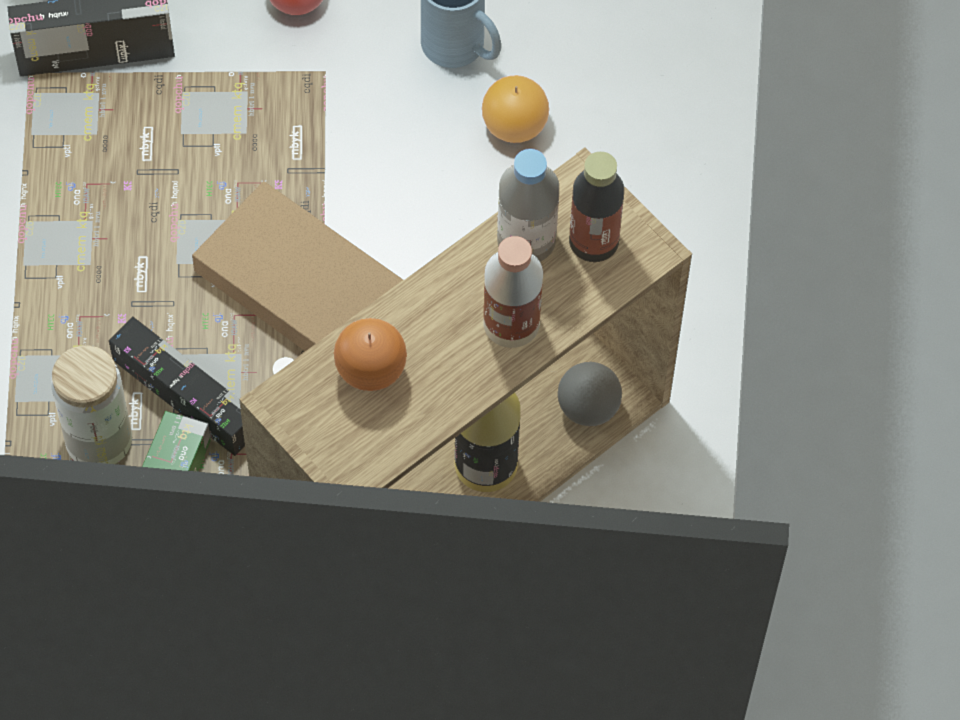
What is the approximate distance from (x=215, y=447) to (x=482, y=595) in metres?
0.580

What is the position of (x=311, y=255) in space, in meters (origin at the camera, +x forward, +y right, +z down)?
(3.185, -0.178, -0.110)

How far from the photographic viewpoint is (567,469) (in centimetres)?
310.1

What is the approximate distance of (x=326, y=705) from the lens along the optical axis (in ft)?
9.495

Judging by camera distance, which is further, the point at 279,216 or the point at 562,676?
the point at 279,216

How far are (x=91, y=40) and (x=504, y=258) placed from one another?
0.773 meters

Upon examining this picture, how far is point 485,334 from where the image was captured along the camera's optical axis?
2830 millimetres

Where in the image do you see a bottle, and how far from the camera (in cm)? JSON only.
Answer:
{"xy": [512, 294], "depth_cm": 273.6}

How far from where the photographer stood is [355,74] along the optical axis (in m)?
3.335

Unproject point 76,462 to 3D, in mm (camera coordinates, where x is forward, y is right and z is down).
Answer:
(2500, -335, 85)

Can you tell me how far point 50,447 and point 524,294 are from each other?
63.3cm

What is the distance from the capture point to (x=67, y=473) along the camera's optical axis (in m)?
2.495

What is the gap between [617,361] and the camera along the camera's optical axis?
3.160 metres

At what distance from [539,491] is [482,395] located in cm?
31.2

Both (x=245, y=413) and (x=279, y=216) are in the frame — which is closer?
(x=245, y=413)

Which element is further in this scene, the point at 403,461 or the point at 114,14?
the point at 114,14

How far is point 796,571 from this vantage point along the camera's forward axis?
3751 millimetres

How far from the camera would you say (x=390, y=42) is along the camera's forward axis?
3.355 meters
